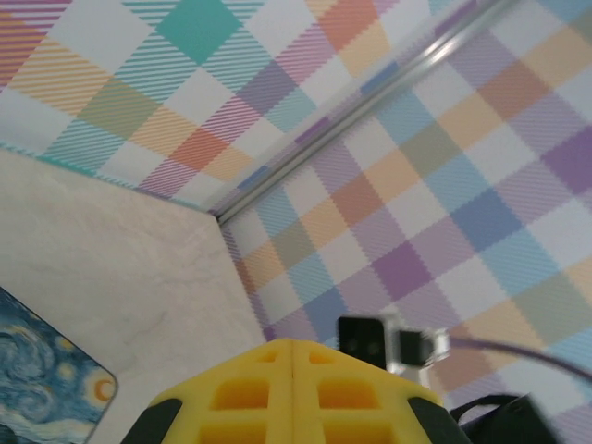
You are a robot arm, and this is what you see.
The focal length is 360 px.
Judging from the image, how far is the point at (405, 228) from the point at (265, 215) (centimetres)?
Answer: 33.2 cm
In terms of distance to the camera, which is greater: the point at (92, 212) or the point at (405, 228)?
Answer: the point at (405, 228)
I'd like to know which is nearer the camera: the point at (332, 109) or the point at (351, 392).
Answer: the point at (351, 392)
